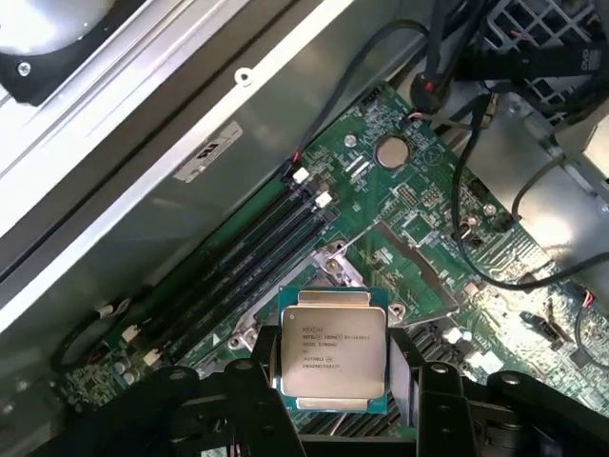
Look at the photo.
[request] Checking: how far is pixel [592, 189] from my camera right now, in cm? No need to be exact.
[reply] About 25 cm
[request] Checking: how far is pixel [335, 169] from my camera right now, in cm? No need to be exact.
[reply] About 25 cm
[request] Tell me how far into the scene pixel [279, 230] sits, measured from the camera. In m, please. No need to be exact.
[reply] About 0.25 m
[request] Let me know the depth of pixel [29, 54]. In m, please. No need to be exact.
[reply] About 0.27 m
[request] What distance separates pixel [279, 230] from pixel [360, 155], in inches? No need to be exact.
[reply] About 3 in
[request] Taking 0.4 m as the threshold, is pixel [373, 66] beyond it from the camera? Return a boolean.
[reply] False
